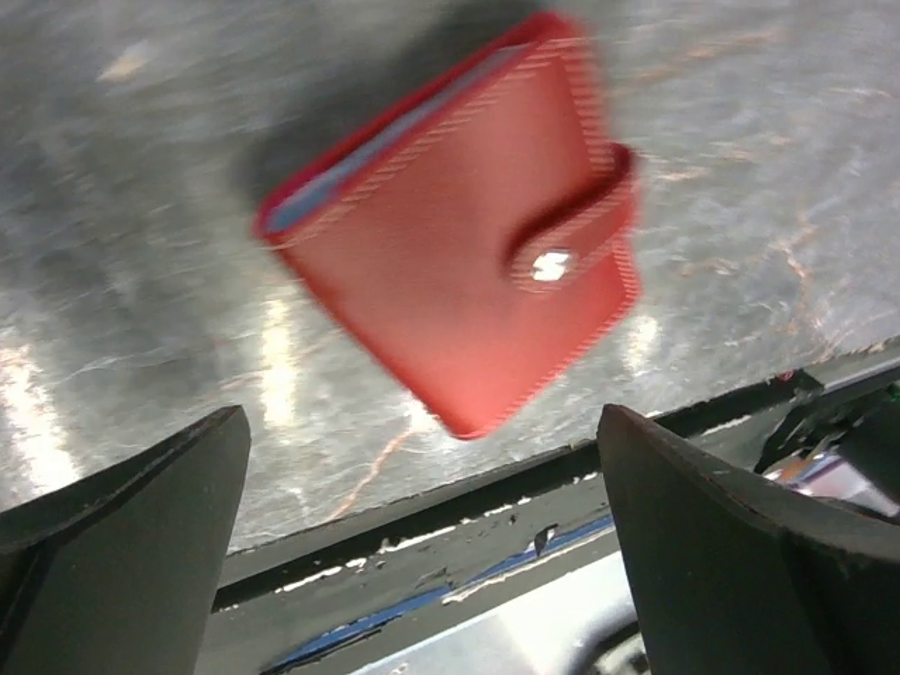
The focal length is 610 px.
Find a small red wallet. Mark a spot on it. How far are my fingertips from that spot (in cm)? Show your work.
Where the fingertips would meet: at (422, 415), depth ≈ 14.9 cm
Small red wallet: at (447, 228), depth ≈ 13.2 cm
Forward = object depth − fingertip depth = 13.2 − 14.9 = -1.7 cm
Right of the fingertips ≈ 0.6 cm
Down from the fingertips ≈ -4.3 cm
Distance = √(forward² + right² + down²) = √((-1.7)² + 0.6² + (-4.3)²) = 4.7 cm
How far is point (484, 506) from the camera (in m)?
0.278
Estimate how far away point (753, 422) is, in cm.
37.2
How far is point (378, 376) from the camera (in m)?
0.181
